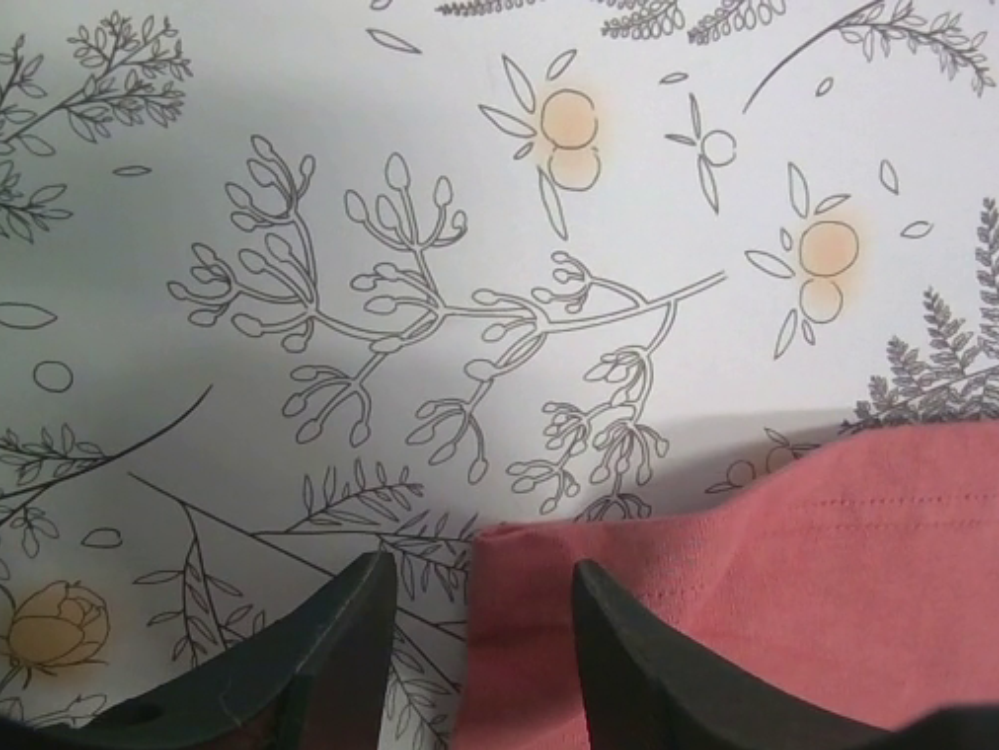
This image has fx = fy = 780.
side offset from the gripper to the pink cloth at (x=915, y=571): 9.7 cm to the right.
forward reach from the jaw tips to the pink cloth: 1.3 cm.
